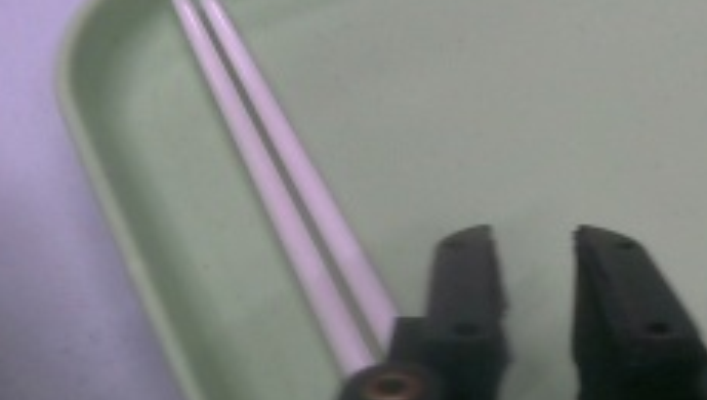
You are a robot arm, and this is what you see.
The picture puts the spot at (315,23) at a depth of 158 mm.
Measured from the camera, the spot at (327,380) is 116 mm away.
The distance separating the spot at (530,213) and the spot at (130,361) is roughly 78 mm.
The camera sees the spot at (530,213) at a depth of 131 mm.
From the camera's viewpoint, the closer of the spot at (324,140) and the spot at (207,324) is the spot at (207,324).
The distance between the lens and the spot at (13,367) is 122 mm.
